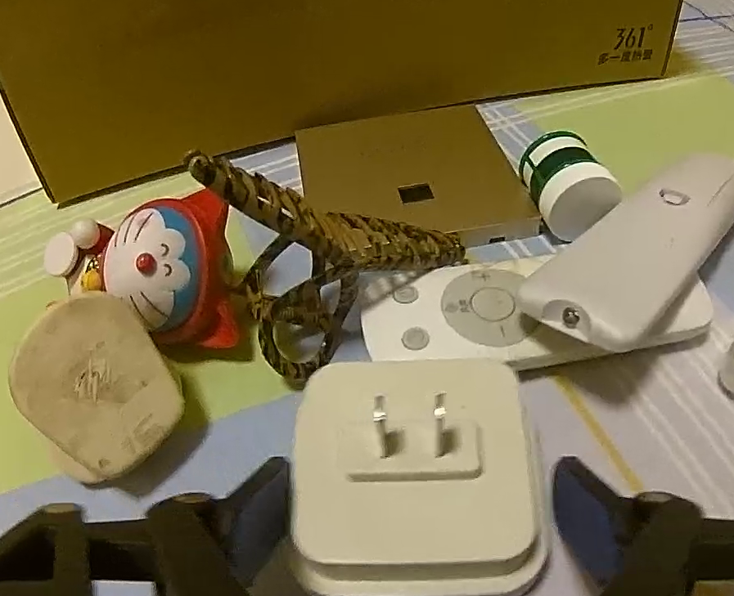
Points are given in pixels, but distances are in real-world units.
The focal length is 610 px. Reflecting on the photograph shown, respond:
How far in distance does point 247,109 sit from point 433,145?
0.084 metres

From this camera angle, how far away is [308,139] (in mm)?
268

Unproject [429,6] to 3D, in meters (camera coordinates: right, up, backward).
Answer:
(0.025, 0.127, -0.245)

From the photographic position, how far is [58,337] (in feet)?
0.510

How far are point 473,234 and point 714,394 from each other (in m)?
0.104

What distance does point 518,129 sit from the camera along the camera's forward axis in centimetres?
27.8

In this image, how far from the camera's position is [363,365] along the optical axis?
0.153 m

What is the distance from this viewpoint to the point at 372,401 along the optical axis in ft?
0.477

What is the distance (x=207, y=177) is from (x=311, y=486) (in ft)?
0.247

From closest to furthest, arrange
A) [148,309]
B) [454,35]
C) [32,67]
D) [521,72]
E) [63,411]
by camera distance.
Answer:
[63,411]
[148,309]
[32,67]
[454,35]
[521,72]

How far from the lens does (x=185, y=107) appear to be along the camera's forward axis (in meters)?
0.251

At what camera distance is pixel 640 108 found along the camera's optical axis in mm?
287

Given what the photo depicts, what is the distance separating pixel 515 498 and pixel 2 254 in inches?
9.74

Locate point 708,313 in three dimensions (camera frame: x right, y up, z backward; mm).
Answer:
(112, -4, -180)

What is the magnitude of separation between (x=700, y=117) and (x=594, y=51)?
0.220 feet

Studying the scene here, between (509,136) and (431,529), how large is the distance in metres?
0.203

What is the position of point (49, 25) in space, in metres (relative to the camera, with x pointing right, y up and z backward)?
(-0.128, 0.108, -0.202)

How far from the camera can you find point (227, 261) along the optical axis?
19.3cm

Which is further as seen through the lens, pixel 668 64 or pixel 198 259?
pixel 668 64

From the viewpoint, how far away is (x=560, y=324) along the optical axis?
161 millimetres

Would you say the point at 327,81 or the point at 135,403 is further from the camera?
the point at 327,81

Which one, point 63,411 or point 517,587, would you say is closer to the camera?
point 517,587

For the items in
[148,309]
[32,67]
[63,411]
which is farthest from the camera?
[32,67]
